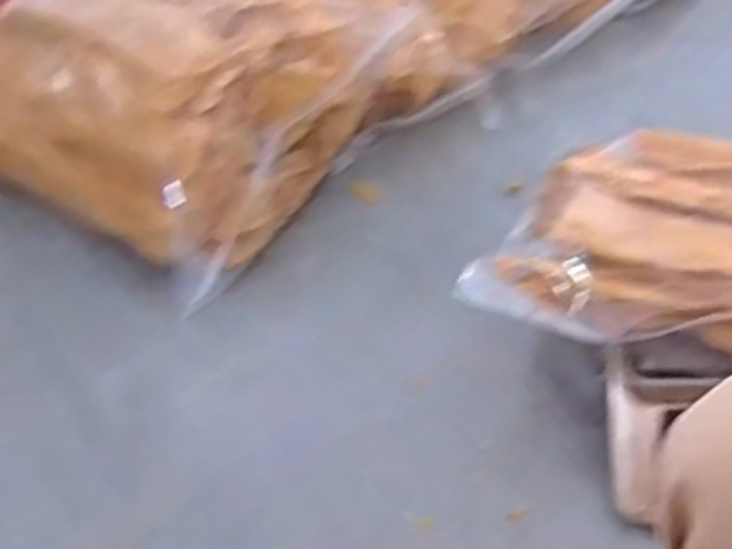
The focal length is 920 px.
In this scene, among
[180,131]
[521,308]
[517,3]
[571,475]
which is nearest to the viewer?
[521,308]

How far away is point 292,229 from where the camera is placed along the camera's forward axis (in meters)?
1.03

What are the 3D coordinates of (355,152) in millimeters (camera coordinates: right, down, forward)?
(-10, -141, 1082)

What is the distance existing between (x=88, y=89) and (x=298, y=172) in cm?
23.4

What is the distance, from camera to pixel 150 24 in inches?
38.44

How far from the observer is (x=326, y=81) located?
101.7 cm

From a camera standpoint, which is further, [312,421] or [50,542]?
[312,421]

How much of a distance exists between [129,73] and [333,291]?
1.017 feet

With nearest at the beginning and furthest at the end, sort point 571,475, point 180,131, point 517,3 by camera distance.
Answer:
point 571,475 < point 180,131 < point 517,3

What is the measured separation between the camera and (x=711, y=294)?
0.75 metres

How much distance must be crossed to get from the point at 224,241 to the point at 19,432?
27.8 centimetres

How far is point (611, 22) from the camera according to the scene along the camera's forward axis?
1160 mm

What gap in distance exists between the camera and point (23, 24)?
1.04 m

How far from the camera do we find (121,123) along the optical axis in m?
0.90

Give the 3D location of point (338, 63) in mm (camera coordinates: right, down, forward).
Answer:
(-29, -230, 1025)

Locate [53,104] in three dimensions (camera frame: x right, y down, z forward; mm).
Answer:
(-327, -178, 991)

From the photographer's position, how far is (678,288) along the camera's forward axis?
755 millimetres

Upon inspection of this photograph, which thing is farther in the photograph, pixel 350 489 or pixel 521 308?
pixel 350 489

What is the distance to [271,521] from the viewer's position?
0.84 meters

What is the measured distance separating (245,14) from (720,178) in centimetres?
49.9

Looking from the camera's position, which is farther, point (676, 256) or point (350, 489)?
point (350, 489)

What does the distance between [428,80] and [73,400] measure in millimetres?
523

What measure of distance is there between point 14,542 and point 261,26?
0.54 metres
